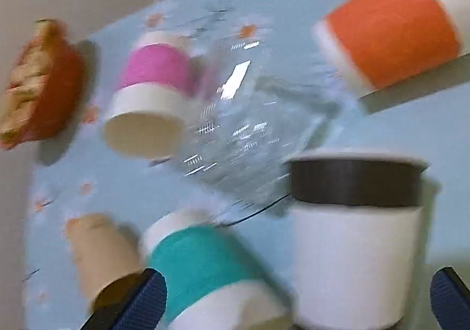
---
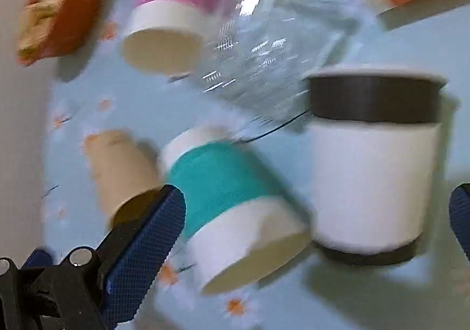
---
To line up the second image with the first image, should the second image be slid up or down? down
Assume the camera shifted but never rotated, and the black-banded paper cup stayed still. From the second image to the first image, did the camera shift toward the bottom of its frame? no
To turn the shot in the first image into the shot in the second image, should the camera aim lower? yes
